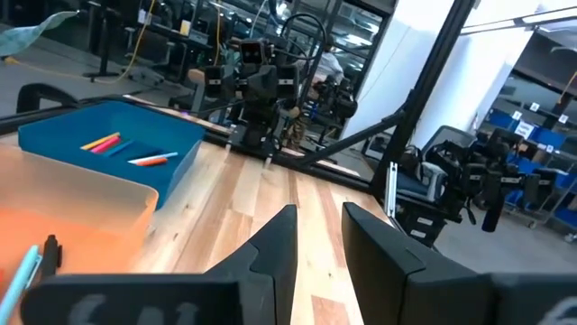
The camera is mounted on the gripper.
end effector lateral offset to the blue pen located at 22,279 - 9.3 in to the left
hand-cam up/down offset from the gripper's centerline to the blue pen located at 22,279 - 4.7 in down
the blue pen located at 22,279 forward offset from the fingertips along the gripper's pointing direction - 3.9 in
